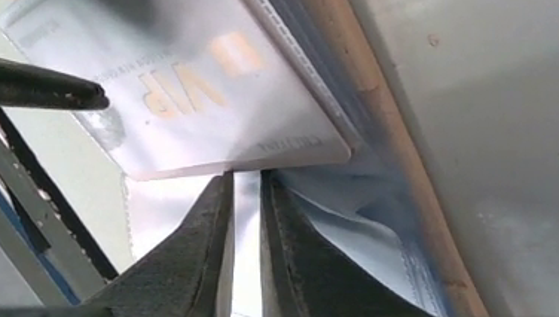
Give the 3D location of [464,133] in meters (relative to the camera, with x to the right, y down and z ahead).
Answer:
(0.031, -0.004, 0.109)

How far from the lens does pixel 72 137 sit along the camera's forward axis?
223mm

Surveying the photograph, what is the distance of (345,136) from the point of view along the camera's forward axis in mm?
123

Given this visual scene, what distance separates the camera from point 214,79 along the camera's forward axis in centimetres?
13.5

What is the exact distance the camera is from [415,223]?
0.129 m

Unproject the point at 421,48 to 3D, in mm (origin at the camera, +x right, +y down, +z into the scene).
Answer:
(23, -18, 104)

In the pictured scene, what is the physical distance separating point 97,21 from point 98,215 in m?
0.124

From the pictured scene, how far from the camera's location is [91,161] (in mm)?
224

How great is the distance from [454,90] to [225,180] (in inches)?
2.11

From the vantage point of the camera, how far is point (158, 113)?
15.5cm

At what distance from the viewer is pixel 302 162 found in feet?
0.457

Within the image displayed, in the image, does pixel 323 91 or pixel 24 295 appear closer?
pixel 323 91

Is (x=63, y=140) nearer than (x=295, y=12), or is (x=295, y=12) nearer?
(x=295, y=12)

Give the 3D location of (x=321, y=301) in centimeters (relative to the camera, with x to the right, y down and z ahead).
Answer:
(0.5, 1.7, 8.0)

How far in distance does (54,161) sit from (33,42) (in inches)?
3.94

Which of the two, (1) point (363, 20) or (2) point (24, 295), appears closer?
(1) point (363, 20)

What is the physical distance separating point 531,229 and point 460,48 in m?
0.035

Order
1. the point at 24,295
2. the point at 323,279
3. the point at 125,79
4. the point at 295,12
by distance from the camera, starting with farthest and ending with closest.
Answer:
the point at 24,295 > the point at 125,79 > the point at 295,12 > the point at 323,279

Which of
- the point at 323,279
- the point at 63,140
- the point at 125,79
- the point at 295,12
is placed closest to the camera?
the point at 323,279

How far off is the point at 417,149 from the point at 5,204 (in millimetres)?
262

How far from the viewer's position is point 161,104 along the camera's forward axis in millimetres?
152

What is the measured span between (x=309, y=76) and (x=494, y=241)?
4.5 centimetres

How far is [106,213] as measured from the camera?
24.3 cm
